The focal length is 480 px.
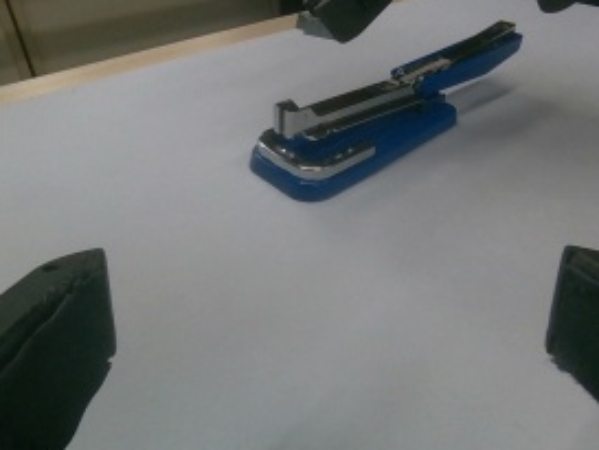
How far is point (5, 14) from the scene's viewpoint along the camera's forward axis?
1.196 m

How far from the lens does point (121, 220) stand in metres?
0.231

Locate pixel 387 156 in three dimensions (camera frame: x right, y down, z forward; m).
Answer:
(0.048, -0.037, 0.265)

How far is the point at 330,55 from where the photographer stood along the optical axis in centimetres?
40.8

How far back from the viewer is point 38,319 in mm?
69

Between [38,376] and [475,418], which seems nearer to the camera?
[38,376]

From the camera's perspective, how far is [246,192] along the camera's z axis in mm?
250

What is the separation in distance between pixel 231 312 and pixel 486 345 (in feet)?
0.315

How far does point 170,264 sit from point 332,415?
0.318 feet

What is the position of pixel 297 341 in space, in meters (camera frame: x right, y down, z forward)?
(-0.001, 0.043, 0.175)

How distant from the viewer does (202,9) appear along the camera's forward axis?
61.32 inches

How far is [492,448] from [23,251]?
205mm

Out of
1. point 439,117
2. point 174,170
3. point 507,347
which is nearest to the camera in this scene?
point 507,347

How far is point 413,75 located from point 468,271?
140 mm

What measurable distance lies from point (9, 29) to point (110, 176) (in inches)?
49.36

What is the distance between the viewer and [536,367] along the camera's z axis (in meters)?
0.168

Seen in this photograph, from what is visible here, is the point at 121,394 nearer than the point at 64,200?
Yes

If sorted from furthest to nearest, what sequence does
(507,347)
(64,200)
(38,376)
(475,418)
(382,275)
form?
1. (64,200)
2. (382,275)
3. (507,347)
4. (475,418)
5. (38,376)

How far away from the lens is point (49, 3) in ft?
4.123

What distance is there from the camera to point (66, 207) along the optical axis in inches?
9.40

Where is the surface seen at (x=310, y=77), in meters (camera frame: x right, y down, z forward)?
(0.008, -0.113, 0.370)

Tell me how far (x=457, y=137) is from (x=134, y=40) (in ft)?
4.600

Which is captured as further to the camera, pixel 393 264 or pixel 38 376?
pixel 393 264
